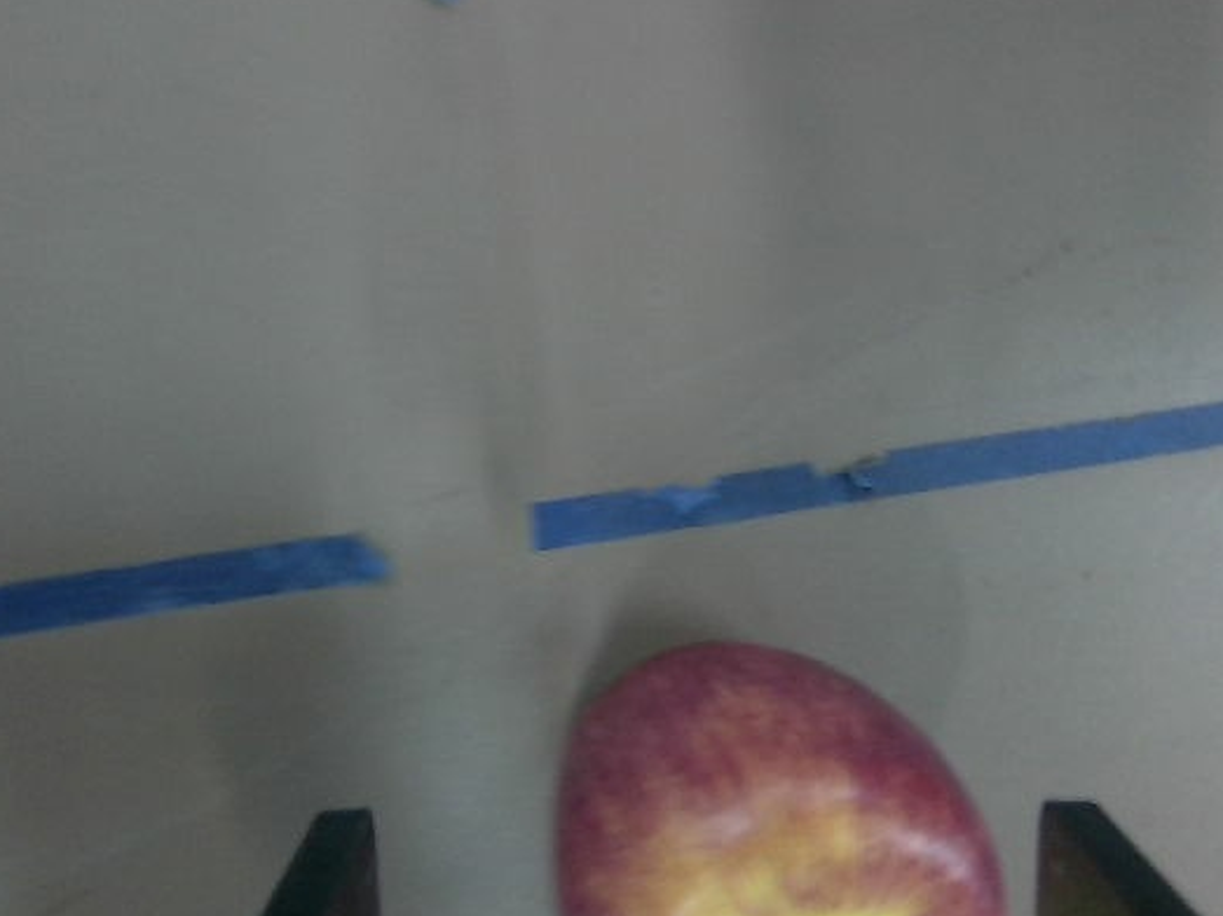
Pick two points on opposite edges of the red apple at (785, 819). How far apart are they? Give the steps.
Real span ≈ 7.2 cm
Opposite edges: (558, 819), (980, 819)
Span in the image = 980 - 558 = 422 px
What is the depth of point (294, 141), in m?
0.198
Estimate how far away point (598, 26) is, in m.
0.203
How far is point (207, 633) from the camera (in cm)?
20.9
